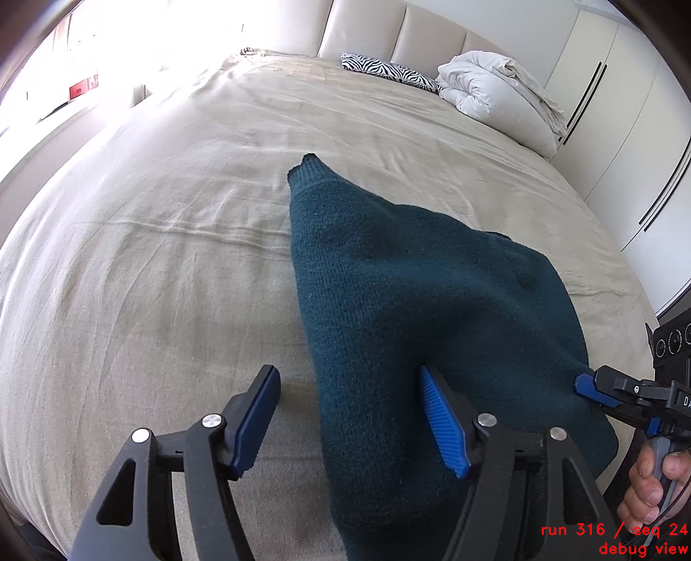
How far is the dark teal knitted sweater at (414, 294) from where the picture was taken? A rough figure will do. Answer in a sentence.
The dark teal knitted sweater at (414, 294) sits 0.12 meters from the camera.

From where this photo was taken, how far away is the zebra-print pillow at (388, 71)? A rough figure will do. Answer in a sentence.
From where the picture was taken, the zebra-print pillow at (388, 71) is about 1.03 meters away.

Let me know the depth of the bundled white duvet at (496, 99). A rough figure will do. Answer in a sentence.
Seen from the camera, the bundled white duvet at (496, 99) lies at a depth of 0.77 meters.

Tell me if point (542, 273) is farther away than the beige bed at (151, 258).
Yep

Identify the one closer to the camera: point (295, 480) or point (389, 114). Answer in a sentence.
Between point (389, 114) and point (295, 480), the nearer to the camera turns out to be point (295, 480).

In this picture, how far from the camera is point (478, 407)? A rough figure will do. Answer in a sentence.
Judging by eye, point (478, 407) is 0.10 meters from the camera.

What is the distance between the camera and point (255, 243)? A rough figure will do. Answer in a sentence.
Point (255, 243) lies at roughly 0.16 meters from the camera.

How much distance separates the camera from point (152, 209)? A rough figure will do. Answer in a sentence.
The camera is separated from point (152, 209) by 0.15 meters.

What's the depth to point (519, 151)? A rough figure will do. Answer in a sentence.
From where the picture was taken, point (519, 151) is about 0.77 meters away.

